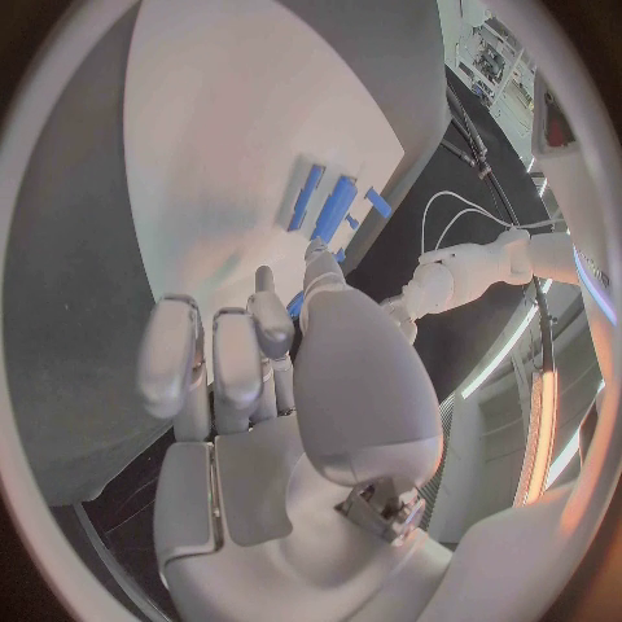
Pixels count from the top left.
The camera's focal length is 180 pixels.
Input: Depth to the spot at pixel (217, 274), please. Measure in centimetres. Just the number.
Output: 13.0
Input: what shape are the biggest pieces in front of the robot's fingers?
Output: they're long and narrow, roughly like rectangular bars.
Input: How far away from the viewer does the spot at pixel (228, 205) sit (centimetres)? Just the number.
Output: 9.6
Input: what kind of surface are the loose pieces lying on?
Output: they're on a smooth, pale surface that looks like a tabletop.
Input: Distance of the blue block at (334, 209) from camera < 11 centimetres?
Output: No.
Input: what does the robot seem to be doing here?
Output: handling small blue pieces
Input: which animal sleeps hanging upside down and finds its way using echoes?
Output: that would be a bat, as many kinds use echolocation.
